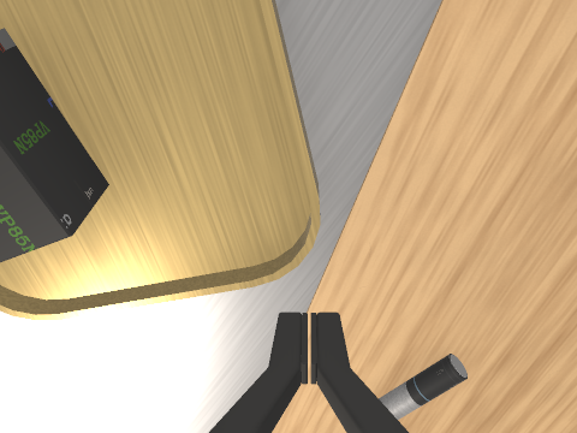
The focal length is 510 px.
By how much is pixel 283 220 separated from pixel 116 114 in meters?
0.081

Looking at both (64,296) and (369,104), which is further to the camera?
(64,296)

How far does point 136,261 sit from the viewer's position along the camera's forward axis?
0.777ft

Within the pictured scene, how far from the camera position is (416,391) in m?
0.261

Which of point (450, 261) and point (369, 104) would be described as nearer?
point (369, 104)

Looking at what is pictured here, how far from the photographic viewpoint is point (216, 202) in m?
0.219

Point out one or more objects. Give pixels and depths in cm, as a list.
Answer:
- tray [155, 146]: 20.6 cm
- battery [424, 386]: 25.9 cm

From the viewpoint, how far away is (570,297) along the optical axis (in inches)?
9.50

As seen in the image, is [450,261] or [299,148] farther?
[450,261]

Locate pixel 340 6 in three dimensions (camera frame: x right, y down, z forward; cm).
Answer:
(1.9, -7.4, 17.9)

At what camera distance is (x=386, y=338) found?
0.259 metres

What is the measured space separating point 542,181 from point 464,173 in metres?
0.033

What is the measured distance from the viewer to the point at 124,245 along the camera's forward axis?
9.15 inches

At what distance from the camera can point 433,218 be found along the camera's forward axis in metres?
0.221

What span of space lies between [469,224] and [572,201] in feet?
0.141

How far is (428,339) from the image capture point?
0.258 m

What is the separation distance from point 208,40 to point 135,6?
2.8 centimetres

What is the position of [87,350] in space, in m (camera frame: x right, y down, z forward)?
(-0.109, 0.072, 0.273)
